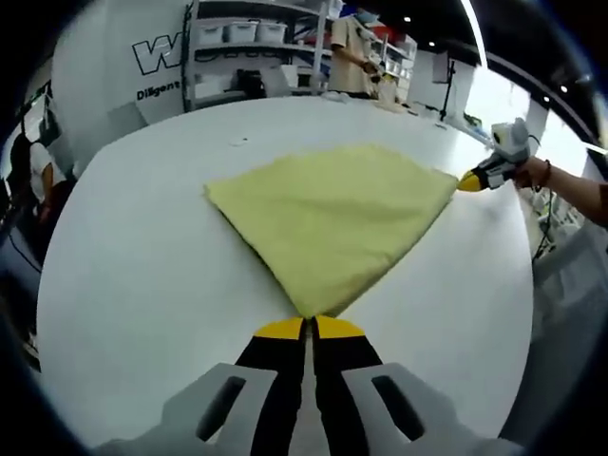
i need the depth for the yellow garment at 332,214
20.4 centimetres, roughly.
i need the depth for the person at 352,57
99.8 centimetres, roughly.
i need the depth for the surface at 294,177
25.6 centimetres, roughly.
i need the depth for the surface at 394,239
19.0 centimetres, roughly.
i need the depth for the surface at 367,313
14.0 centimetres, roughly.
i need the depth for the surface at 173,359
9.5 centimetres, roughly.
